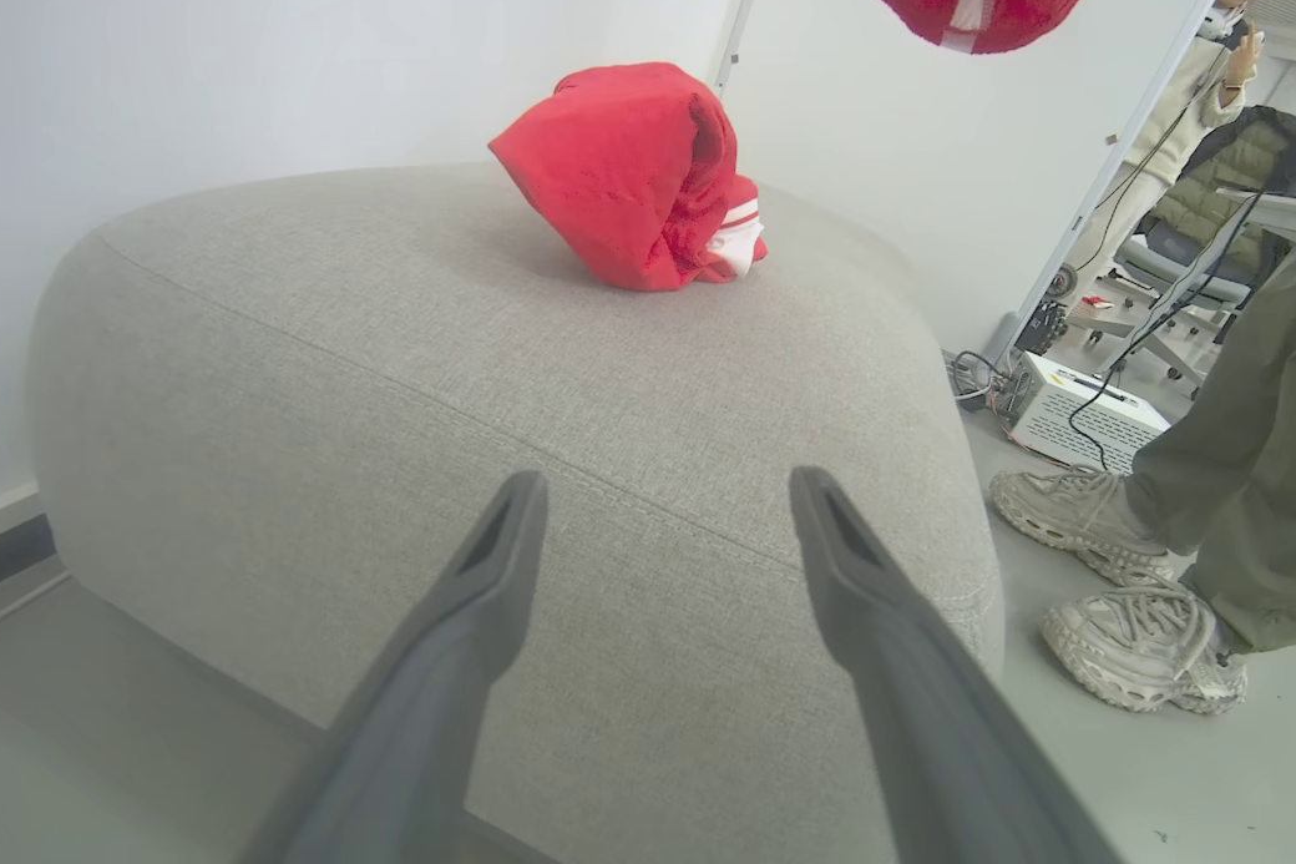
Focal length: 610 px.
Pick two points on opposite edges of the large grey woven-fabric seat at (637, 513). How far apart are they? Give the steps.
True size ≈ 53.3 cm
Opposite edges: (46, 513), (983, 513)
Size in the image = 983 - 46 = 937 px
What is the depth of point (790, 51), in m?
1.37
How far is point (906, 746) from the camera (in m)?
0.07
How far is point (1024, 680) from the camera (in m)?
0.73
